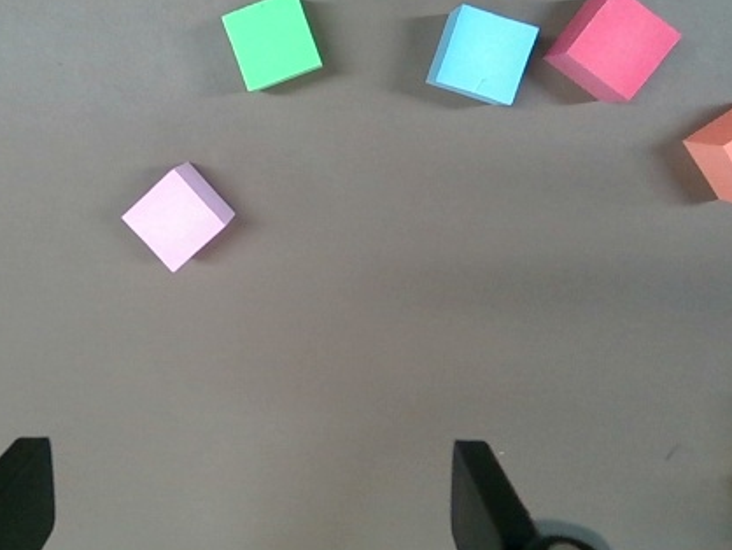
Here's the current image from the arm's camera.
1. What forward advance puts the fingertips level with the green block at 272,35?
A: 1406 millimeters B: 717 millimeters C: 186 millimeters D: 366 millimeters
D
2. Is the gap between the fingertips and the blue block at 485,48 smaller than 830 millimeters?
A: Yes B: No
A
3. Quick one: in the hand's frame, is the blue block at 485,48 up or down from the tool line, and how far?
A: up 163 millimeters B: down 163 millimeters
A
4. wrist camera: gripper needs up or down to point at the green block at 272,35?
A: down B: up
B
